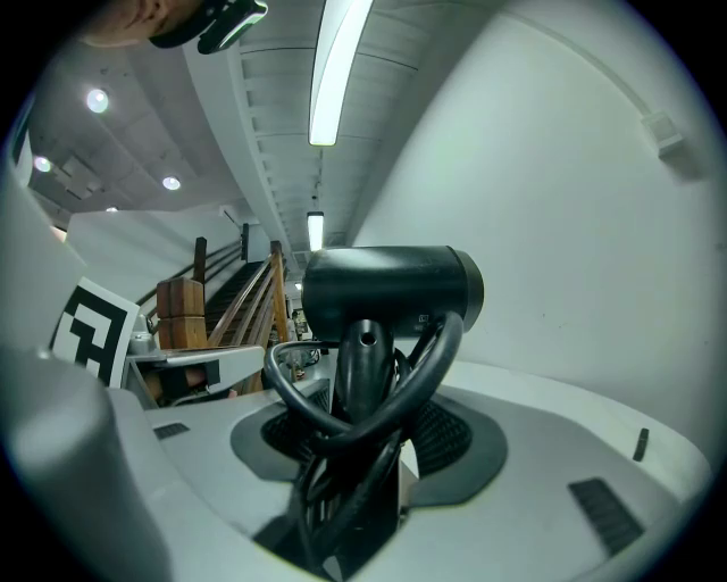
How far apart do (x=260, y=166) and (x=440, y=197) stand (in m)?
1.68

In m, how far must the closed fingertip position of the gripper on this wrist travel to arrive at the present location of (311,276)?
0.07

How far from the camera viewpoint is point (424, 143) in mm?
858

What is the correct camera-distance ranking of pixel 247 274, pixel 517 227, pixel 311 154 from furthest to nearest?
pixel 247 274, pixel 311 154, pixel 517 227

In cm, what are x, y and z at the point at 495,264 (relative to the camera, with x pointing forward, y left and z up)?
(59.1, -52.7, 11.8)

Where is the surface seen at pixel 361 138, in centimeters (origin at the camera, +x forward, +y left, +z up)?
(132.1, 3.4, 150.0)

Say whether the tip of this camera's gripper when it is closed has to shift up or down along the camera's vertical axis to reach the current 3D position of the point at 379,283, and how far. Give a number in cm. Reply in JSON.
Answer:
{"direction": "up", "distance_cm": 5.9}

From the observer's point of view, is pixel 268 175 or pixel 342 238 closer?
pixel 268 175

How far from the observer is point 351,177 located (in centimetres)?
187.9

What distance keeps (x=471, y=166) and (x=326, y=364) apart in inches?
174.53

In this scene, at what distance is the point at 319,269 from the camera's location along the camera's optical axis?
10.8 centimetres

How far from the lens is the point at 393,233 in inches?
57.31

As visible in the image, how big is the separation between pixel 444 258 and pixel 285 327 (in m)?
2.87

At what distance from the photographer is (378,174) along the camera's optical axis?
1586 millimetres

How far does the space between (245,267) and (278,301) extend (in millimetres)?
2723

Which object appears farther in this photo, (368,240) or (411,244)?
(368,240)

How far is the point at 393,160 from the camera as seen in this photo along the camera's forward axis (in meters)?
1.26

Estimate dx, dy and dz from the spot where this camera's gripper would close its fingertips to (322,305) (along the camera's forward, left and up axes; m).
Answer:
(0.000, 0.020, 0.046)

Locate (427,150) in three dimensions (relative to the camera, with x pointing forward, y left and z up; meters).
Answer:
(0.847, -0.386, 0.886)

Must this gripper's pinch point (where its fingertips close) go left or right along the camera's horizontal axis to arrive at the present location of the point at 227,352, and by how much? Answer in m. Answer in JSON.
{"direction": "left", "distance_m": 0.112}

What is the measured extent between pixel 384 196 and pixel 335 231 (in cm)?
193.4

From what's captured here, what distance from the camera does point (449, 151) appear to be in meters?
0.70

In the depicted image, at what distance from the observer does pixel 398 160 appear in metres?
1.19

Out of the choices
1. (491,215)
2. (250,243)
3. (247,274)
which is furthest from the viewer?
(250,243)

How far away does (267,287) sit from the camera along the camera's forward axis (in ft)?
7.49

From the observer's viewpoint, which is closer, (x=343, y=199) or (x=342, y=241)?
(x=343, y=199)

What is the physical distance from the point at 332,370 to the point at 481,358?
3439 millimetres
